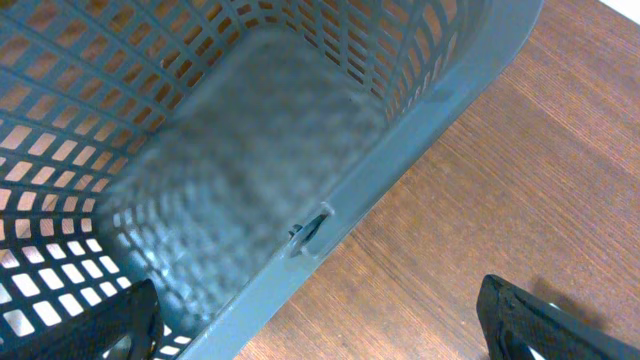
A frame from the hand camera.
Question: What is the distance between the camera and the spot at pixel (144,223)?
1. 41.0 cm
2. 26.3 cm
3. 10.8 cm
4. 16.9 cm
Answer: 1

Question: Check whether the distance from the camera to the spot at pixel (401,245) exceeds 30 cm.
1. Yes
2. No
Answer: 1

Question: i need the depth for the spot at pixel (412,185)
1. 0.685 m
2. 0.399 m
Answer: 2

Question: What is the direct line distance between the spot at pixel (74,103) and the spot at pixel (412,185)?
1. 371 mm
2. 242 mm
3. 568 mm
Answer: 1

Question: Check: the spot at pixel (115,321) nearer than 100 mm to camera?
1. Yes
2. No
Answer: 1

